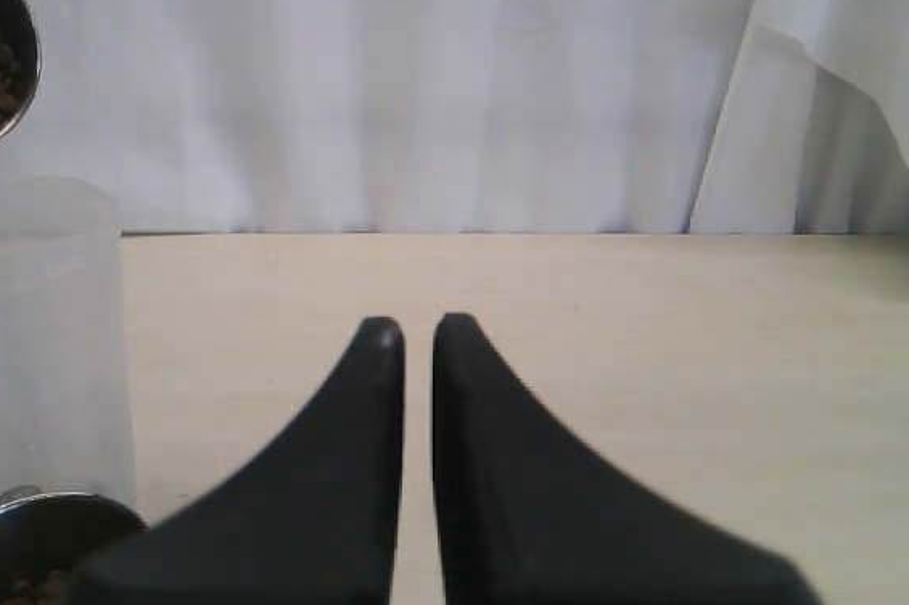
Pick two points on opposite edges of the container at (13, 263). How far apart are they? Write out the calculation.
Physical size ≈ 12.8 cm
Edges: (0, 184), (18, 486)
Apparent size = sqrt((18 - 0)^2 + (486 - 184)^2) = 303 px
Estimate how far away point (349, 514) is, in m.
0.064
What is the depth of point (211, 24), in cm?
65.7
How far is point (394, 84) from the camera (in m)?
0.684
